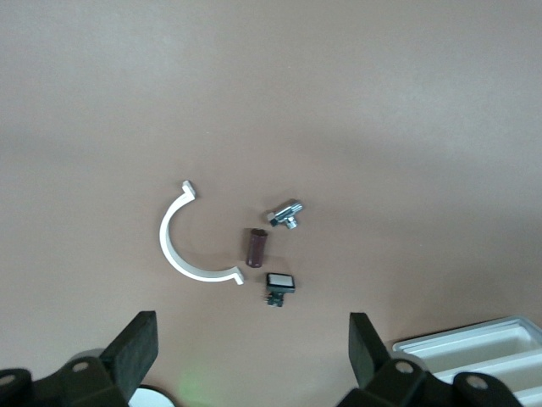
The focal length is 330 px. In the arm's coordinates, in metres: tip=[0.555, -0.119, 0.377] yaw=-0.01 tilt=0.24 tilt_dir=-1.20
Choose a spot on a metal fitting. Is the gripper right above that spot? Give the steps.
Metal fitting: at (284, 215)
Spot straight below the gripper: (245, 173)
Gap right in the picture ≈ 0.062 m
Gap up in the picture ≈ -0.068 m
Picture right, in the arm's axes = (cos(yaw), sin(yaw)) = (cos(-0.01), sin(-0.01)) = (1.000, -0.010)
Picture up, in the arm's axes = (-sin(yaw), cos(yaw)) = (0.010, 1.000)
Move = gap right * picture right + gap up * picture up = 0.062 * (1.000, -0.010) + (-0.068) * (0.010, 1.000) = (0.061, -0.069) m
Target = tip + move = (0.555, -0.119) + (0.061, -0.069) = (0.616, -0.188) m
Length of the move = sqrt(0.061^2 + (-0.069)^2) = 0.092 m
Lined up (within 0.02 m)? 0.092 >= 0.02, so no
